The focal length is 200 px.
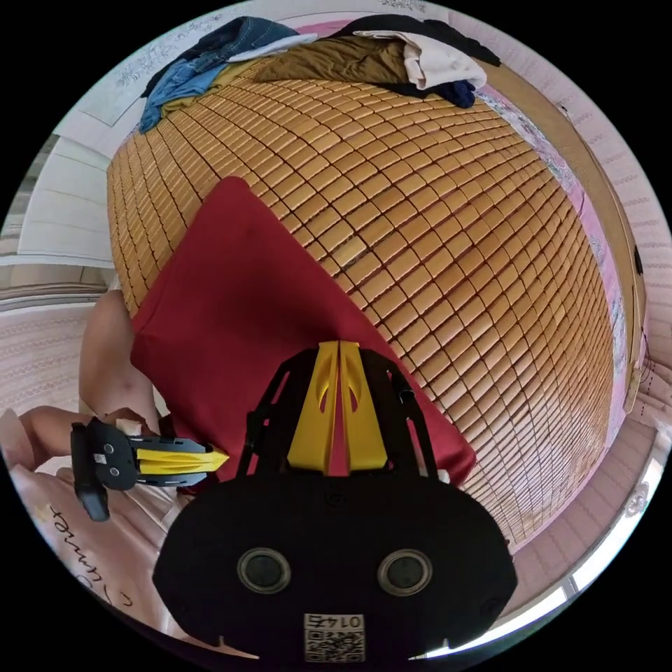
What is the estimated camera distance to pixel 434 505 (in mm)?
39

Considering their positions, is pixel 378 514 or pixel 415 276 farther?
pixel 415 276

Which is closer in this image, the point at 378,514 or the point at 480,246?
the point at 378,514

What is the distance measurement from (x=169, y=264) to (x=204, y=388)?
0.571 ft

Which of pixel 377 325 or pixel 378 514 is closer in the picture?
pixel 378 514

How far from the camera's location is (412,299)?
0.199 meters

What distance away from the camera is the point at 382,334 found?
0.204 metres

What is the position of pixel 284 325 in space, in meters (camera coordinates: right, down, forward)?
(-0.053, -0.017, 0.193)

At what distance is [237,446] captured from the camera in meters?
0.222

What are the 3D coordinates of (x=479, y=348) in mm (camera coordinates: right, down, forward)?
(172, 7, 201)

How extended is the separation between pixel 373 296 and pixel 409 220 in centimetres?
9.9

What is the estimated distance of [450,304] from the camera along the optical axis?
7.76 inches

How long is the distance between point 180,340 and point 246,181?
0.732ft

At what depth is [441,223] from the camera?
185mm

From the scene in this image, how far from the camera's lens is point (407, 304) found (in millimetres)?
200

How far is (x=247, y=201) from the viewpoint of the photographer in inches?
6.92

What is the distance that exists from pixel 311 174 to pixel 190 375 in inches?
11.62

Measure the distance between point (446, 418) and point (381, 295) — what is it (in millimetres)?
160

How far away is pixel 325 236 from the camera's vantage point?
19.4 centimetres

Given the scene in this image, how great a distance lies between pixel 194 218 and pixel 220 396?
9.15 inches

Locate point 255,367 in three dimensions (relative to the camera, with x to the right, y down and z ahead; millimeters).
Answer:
(-89, 27, 203)
